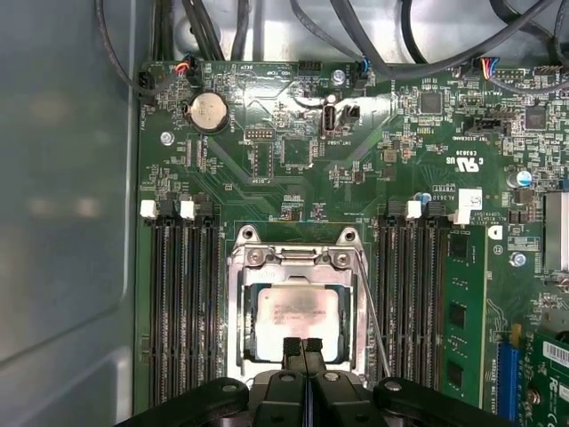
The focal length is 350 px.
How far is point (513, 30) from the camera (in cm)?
17.8
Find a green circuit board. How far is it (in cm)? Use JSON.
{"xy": [445, 141], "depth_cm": 19.4}
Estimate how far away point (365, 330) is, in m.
0.191
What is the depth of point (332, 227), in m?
0.194
